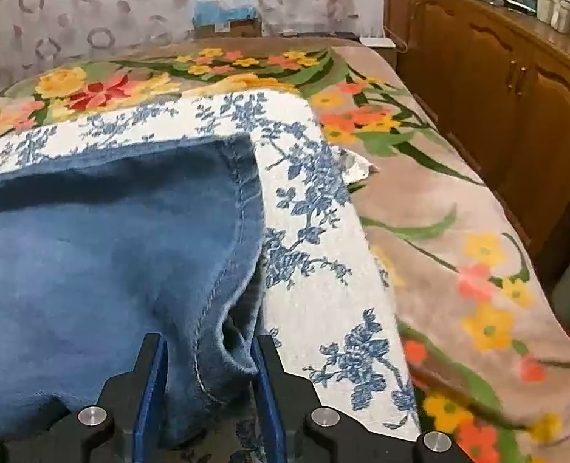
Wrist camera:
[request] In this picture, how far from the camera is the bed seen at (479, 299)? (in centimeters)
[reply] Roughly 53.8 cm
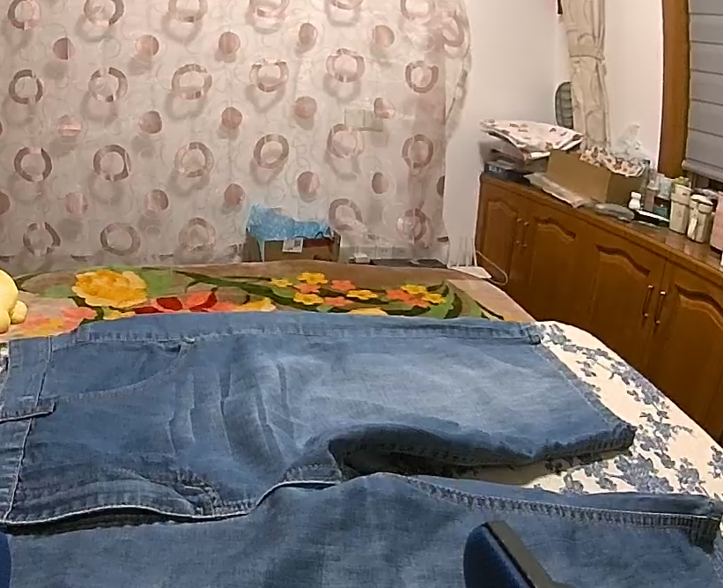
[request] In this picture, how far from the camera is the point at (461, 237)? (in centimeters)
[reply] Roughly 241.6 cm
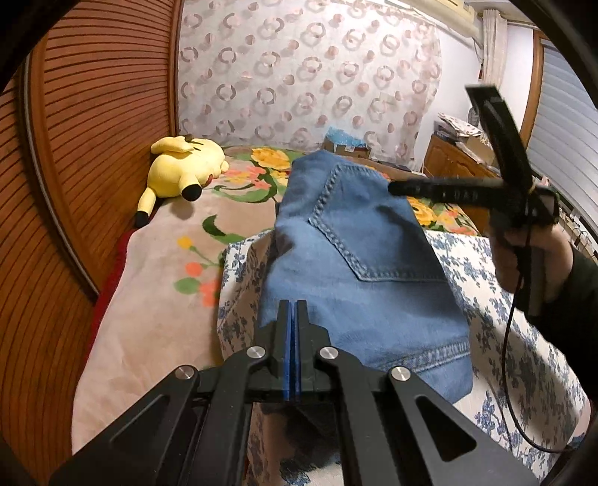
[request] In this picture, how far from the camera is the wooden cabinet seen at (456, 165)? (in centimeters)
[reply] Roughly 145.9 cm
